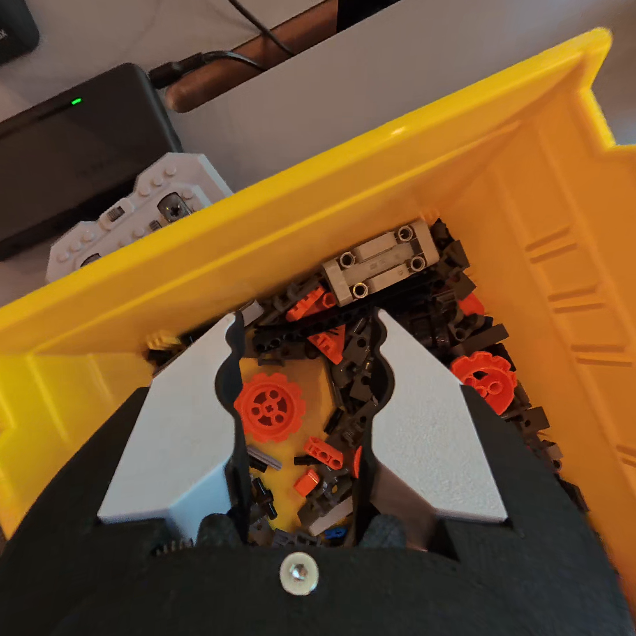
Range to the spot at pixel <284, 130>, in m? 0.204
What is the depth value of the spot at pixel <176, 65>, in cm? 19.1
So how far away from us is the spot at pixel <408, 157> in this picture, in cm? 11.2
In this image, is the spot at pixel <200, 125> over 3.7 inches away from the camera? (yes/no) yes
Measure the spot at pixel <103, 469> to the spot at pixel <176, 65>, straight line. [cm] 21.2
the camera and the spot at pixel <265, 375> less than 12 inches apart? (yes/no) yes
